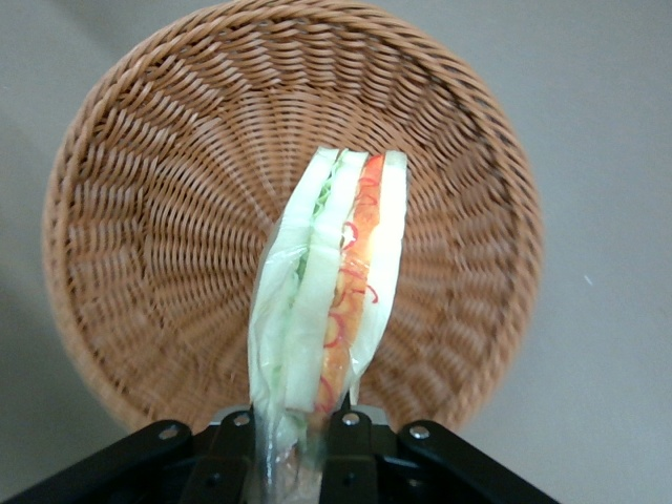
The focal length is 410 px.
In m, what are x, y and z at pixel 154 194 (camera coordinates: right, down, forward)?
(-0.126, -0.043, 0.277)

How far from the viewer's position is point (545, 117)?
0.917 feet

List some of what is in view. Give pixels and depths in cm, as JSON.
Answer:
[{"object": "reddish-brown wicker basket", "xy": [158, 209], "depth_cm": 27.8}, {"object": "sandwich", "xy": [330, 272], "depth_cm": 14.5}]

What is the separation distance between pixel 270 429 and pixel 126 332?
186mm

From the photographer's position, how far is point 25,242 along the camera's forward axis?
0.956 ft

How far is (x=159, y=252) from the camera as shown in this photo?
0.28 meters

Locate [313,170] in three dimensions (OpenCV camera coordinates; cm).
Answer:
(-1.2, -3.9, 18.5)

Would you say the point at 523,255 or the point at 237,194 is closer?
the point at 523,255

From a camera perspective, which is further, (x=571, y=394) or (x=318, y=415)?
(x=571, y=394)

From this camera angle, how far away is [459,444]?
0.10m

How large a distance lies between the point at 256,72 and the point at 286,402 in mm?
212

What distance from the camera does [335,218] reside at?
162 millimetres

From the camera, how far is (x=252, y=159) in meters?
0.27

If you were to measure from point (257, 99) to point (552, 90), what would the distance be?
7.90 inches

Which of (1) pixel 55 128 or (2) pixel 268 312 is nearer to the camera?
(2) pixel 268 312

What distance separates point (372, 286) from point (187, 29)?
0.19m

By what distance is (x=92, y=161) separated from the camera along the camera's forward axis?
24.0 centimetres

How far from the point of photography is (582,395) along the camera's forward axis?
0.30 m
